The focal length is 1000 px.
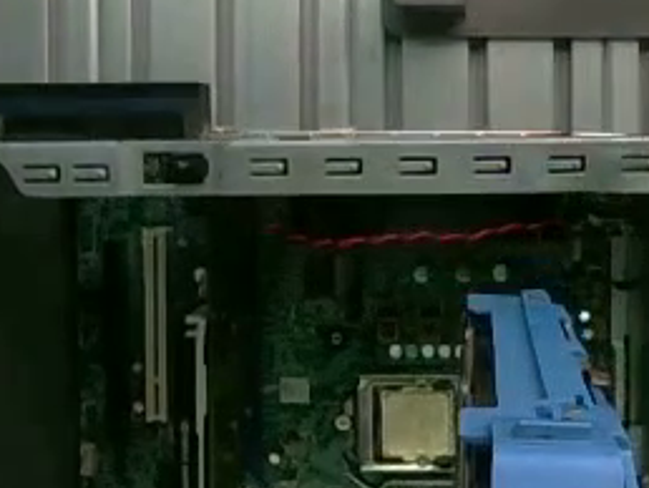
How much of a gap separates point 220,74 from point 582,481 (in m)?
0.367

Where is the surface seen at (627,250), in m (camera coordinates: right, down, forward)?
(0.138, 0.003, 0.441)

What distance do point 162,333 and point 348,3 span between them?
0.560ft

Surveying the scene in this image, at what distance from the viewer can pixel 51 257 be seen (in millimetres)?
443

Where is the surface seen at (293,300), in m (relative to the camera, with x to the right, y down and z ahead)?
(-0.013, 0.025, 0.464)

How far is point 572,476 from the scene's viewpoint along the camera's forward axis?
13.1 centimetres

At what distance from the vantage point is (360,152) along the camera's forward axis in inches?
11.64

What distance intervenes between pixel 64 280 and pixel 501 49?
22.2 centimetres

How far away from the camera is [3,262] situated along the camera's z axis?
38.3cm

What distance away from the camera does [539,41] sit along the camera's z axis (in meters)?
0.448

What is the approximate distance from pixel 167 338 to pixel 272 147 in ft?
0.606

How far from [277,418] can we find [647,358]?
169 millimetres

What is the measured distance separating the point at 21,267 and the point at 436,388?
181 millimetres

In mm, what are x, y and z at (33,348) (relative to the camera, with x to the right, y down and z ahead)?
(-113, 40, 421)

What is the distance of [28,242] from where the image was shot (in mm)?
411

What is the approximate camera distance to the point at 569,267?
442mm

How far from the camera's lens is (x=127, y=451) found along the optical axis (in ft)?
1.578

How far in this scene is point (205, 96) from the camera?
0.340 meters
